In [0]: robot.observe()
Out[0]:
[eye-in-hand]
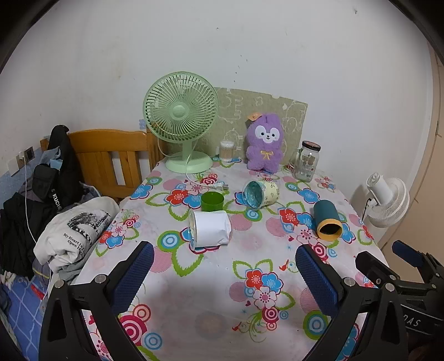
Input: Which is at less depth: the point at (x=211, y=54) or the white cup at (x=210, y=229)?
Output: the white cup at (x=210, y=229)
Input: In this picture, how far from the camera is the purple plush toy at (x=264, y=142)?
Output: 572 mm
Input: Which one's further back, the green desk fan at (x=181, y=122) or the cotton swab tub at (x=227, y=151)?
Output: the cotton swab tub
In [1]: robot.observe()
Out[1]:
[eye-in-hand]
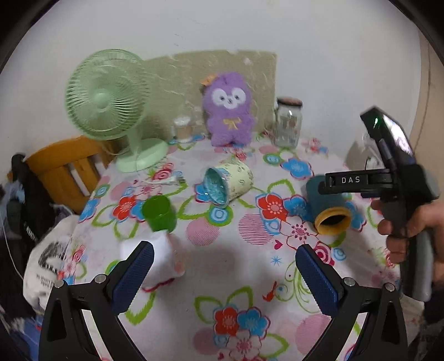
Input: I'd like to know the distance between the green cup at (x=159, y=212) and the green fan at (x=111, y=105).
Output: 243 mm
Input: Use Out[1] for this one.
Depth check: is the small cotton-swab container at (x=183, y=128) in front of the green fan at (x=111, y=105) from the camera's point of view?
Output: no
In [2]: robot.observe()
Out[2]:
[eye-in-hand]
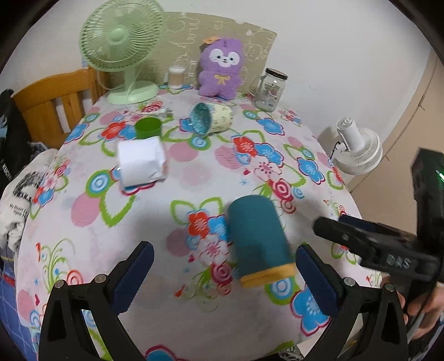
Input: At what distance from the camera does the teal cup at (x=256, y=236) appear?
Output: 178 mm
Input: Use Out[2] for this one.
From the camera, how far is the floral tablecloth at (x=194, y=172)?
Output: 280 mm
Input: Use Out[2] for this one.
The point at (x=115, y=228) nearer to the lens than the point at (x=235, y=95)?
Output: yes
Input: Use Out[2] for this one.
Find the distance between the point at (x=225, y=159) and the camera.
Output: 316 mm
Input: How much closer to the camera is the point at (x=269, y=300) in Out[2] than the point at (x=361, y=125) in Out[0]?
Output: 388 mm
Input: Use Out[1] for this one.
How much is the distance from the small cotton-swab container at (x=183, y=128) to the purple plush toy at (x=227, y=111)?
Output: 149 mm
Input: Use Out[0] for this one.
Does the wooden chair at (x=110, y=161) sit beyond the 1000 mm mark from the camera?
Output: no
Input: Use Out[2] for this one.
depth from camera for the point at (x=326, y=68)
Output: 480 mm
